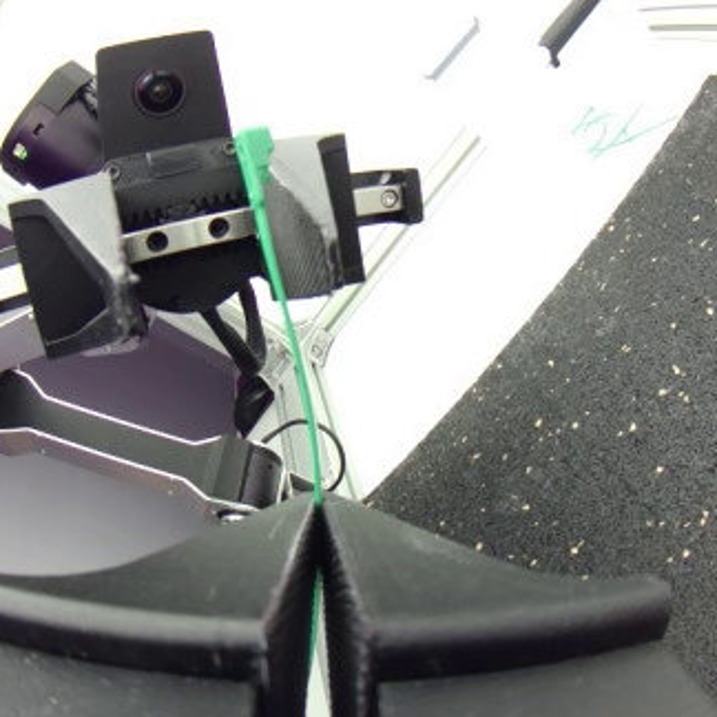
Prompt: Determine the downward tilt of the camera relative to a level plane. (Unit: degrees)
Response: 26°.

